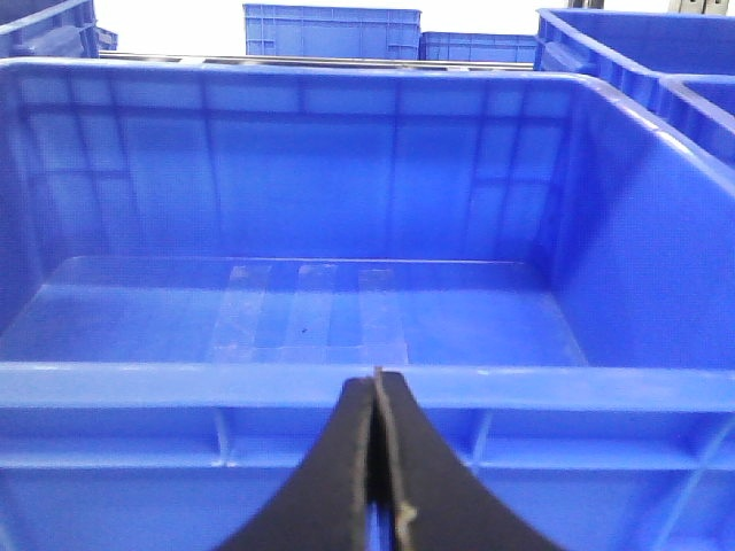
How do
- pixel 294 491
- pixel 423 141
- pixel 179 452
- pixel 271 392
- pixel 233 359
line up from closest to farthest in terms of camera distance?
pixel 294 491, pixel 271 392, pixel 179 452, pixel 233 359, pixel 423 141

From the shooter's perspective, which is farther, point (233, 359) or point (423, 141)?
point (423, 141)

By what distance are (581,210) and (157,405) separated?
332 millimetres

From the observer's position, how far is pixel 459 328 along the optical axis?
39.9cm

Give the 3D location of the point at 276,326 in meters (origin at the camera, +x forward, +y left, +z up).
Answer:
(0.395, 0.067, -0.044)

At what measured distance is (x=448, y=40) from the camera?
122.6cm

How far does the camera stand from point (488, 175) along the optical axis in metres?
0.43

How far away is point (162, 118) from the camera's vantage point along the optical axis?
1.311ft

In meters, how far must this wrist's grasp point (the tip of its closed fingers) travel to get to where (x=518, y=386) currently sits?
0.05

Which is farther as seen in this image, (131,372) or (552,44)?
(552,44)

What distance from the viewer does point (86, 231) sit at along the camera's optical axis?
0.44 m

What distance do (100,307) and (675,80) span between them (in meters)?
0.42

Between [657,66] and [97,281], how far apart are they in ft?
2.18

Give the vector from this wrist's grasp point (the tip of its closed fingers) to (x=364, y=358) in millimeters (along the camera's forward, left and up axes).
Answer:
(254, 6, -31)

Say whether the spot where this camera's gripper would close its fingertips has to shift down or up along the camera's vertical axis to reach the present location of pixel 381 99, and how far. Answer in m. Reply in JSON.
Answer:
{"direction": "up", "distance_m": 0.147}

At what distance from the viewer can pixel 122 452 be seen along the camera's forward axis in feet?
0.54

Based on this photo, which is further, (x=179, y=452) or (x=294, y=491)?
(x=179, y=452)

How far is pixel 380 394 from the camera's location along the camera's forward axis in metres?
0.10

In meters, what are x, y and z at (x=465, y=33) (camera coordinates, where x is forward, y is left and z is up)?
(1.224, -0.202, 0.497)

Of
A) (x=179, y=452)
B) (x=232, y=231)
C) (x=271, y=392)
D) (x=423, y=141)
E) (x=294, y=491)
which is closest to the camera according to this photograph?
(x=294, y=491)

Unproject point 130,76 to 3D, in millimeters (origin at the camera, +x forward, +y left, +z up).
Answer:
(385, 164, 127)

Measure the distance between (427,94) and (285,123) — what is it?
0.10m

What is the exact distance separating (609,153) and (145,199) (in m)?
0.33

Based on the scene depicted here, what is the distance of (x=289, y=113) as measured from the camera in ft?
1.31

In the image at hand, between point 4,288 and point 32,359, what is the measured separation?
0.193ft

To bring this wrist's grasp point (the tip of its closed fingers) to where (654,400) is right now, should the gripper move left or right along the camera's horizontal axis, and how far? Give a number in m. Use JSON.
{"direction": "right", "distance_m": 0.071}

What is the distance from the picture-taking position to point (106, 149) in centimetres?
41.2
